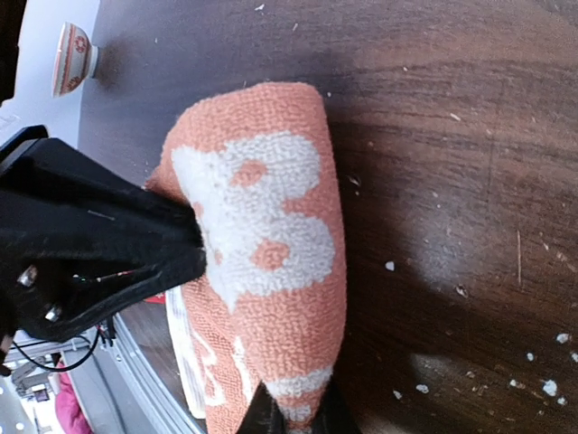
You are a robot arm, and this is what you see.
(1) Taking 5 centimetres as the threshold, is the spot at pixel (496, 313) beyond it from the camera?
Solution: yep
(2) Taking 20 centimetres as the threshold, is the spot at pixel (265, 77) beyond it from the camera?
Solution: nope
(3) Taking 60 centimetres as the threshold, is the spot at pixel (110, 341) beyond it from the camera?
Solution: nope
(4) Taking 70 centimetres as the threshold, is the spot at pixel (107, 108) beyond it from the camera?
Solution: nope
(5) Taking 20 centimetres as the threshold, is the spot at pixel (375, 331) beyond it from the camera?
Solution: nope
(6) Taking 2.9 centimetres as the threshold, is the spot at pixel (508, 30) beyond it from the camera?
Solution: yep
